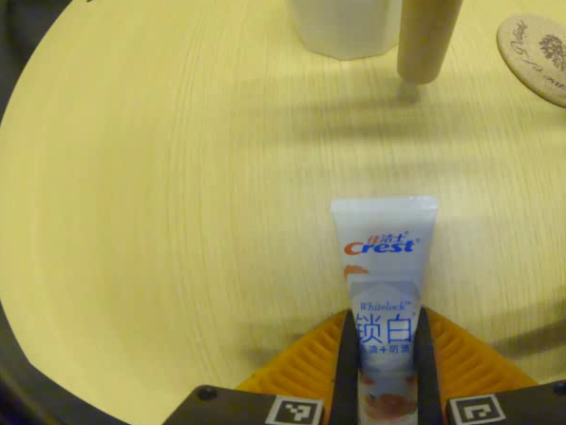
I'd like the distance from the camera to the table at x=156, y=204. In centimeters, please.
18.4
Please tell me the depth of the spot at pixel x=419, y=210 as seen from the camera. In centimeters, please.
13.6
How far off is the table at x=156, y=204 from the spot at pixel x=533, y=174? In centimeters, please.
22.7
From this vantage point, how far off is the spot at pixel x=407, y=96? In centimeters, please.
14.8
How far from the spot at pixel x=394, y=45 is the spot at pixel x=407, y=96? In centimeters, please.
4.3
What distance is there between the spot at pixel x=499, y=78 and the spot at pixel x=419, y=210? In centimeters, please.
11.2
